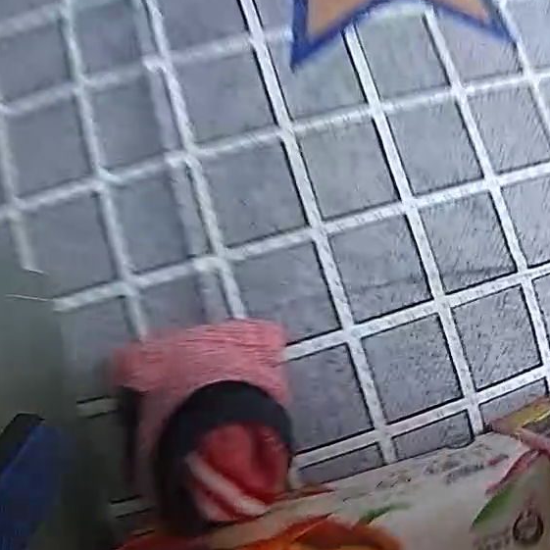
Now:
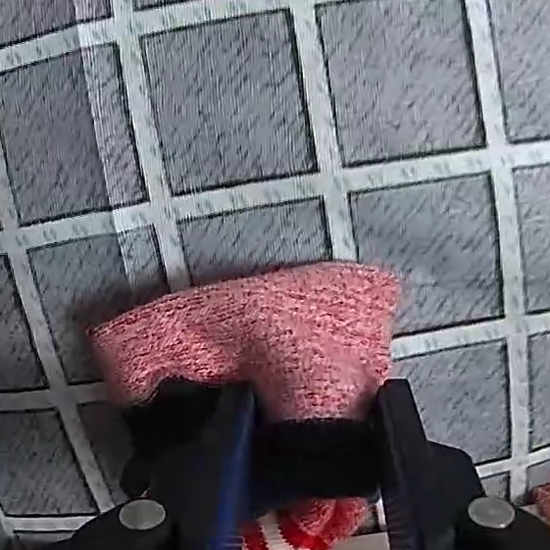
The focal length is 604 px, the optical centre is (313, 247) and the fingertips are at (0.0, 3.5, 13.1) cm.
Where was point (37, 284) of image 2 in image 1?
[145, 312]
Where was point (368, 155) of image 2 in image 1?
[335, 213]
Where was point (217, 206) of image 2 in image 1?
[254, 252]
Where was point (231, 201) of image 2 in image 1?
[262, 248]
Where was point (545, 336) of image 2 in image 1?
[462, 307]
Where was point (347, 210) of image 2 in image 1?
[329, 246]
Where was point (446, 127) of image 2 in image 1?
[376, 192]
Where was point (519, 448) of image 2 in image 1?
[467, 389]
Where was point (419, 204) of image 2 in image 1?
[368, 237]
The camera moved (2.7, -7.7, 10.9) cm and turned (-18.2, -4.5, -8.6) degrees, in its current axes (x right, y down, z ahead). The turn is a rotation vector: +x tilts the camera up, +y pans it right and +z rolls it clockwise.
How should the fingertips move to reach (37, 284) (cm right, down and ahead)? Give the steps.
Match in image 1: (145, 312)
Lens distortion: noticeable, but triangulation still works here
Corrected for the turn = (145, 312) rotated by (18.2, 4.5, 8.6) degrees = (199, 96)
Disparity in y = 96 - 284 = -188 px
Pixels from centre = 96 - 247 = -151 px
Depth = (focal length × move down - pixels from centre × move ahead) / disparity = (604 × (-7.7) - (-151) × 10.9) / (-188) = (-4650.8 - (-1645.9)) / (-188) = -3004.9 / (-188) = 16.0 cm
Right of the camera ≈ -7.9 cm
Down from the camera ≈ 1.1 cm
Offset = (right, down, depth) - fingertips = (-7.9, 1.1, 16.0) - (0.0, 3.5, 13.1) = (-7.9, -2.4, 2.9) cm
Between the fingers? no
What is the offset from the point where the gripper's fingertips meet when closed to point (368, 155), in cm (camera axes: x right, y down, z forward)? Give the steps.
Match in image 1: (335, 213)
Lens distortion: small
Corrected for the turn = (335, 213) rotated by (18.2, 4.5, 8.6) degrees = (407, 18)
Disparity in y = 18 - 155 = -137 px
Pixels from centre = 18 - 247 = -229 px
Depth = (focal length × move down - pixels from centre × move ahead) / disparity = (604 × (-7.7) - (-229) × 10.9) / (-137) = (-4650.8 - (-2496.1)) / (-137) = -2154.7 / (-137) = 15.7 cm
Right of the camera = (x - centre x) × depth / focal length = (368 - 313) × 15.7 / 604 = 1.4 cm
Down from the camera = (y - centre y) × depth / focal length = (155 - 247) × 15.7 / 604 = -2.4 cm
Offset = (right, down, depth) - fingertips = (1.4, -2.4, 15.7) - (0.0, 3.5, 13.1) = (1.4, -5.9, 2.6) cm
Between the fingers? no
